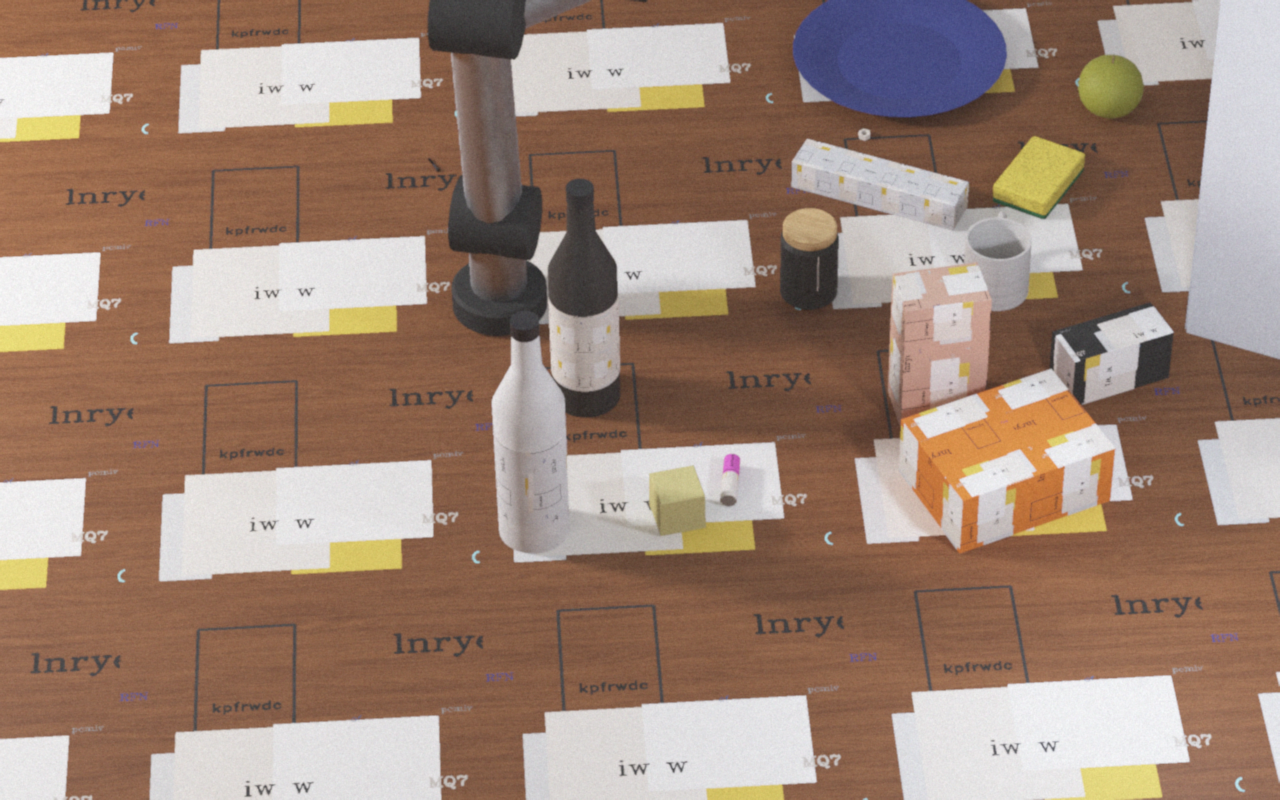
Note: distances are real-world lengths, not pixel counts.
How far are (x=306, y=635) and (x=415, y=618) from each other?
116 millimetres

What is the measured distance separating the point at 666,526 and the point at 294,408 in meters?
0.46

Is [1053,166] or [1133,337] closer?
[1133,337]

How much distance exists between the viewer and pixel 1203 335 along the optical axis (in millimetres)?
4378

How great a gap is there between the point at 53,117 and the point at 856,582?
4.053 ft

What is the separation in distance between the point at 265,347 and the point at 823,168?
27.22 inches

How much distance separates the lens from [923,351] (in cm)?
420.2

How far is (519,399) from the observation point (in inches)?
157.82

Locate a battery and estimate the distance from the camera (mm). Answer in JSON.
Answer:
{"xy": [730, 480], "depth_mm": 4196}

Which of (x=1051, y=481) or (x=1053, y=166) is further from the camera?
(x=1053, y=166)

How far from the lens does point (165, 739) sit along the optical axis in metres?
3.96

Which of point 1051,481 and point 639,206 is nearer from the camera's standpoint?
point 1051,481

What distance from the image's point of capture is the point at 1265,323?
432.7 cm

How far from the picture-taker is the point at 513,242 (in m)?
4.31

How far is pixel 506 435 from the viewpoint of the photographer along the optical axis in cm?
403.6

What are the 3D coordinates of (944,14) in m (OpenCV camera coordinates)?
(0.377, -0.478, 4.804)

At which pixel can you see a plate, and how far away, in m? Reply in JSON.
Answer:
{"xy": [900, 54], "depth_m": 4.759}

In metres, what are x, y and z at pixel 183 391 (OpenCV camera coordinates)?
(-0.511, -0.010, 4.340)

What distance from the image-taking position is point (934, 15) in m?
4.81
